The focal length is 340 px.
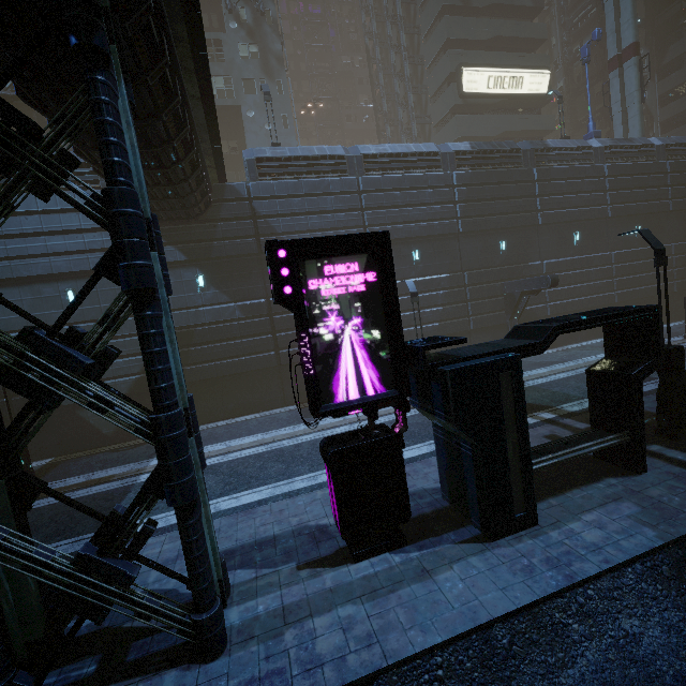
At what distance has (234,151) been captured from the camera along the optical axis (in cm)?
3488

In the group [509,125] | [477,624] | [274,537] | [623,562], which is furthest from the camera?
[509,125]

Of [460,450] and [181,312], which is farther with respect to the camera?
[181,312]

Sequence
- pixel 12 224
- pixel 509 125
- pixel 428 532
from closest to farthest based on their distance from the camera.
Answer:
pixel 428 532 → pixel 12 224 → pixel 509 125

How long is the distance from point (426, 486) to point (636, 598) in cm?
419

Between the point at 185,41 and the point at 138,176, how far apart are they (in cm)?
635

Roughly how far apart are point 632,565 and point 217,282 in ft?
58.2

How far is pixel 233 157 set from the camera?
34.7m

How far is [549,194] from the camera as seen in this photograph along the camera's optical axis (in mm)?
22547

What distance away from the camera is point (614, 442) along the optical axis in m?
7.78

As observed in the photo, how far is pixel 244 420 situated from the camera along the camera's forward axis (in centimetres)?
1728

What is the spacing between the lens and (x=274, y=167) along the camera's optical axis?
1845 cm

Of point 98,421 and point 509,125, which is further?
point 509,125

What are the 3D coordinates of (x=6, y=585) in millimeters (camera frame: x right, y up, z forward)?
(-4588, -3315, 4684)

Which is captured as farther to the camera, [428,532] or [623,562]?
[428,532]

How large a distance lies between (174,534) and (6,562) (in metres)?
3.71

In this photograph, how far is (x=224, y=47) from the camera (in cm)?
2992

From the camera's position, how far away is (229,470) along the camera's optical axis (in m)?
11.6

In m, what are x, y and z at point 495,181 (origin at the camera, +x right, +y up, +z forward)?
(9.51, 10.05, 21.36)

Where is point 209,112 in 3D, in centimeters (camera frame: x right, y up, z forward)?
(-457, 791, 1175)

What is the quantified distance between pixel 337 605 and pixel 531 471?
4267 millimetres

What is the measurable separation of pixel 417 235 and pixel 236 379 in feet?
43.1

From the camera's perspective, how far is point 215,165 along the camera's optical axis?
15617mm
